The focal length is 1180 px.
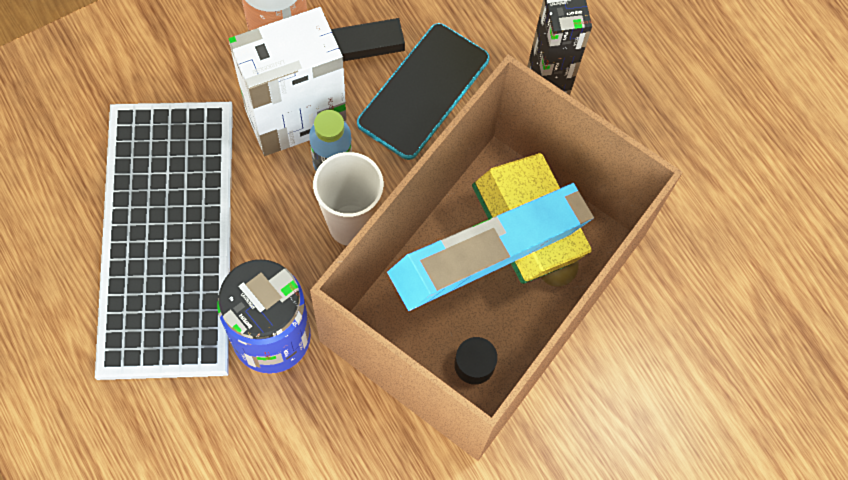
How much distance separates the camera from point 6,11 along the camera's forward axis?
7.770 feet

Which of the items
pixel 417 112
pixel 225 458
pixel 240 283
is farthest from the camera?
pixel 417 112

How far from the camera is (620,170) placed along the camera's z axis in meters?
1.155

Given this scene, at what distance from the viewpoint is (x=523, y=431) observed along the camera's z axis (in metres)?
1.174

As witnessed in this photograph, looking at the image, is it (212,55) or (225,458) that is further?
(212,55)

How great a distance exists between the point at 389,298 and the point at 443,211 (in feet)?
0.368

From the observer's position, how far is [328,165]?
1154 mm

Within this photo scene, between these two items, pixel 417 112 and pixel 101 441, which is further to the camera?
pixel 417 112

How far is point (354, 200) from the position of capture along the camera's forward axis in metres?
1.237

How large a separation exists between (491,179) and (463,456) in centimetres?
27.5

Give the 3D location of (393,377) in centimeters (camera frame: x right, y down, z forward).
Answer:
(-2.9, 12.9, 110.5)

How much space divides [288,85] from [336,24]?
20.6cm

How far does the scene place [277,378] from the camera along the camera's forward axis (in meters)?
1.184

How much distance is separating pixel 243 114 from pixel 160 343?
27.1 centimetres

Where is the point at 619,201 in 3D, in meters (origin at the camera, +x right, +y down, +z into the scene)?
(0.201, -0.040, 1.211)

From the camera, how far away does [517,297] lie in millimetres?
1219

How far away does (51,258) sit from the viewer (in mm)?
1220

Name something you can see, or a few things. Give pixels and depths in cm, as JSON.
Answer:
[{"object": "box", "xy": [488, 246], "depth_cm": 104.6}, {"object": "cap", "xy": [475, 360], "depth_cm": 116.2}]
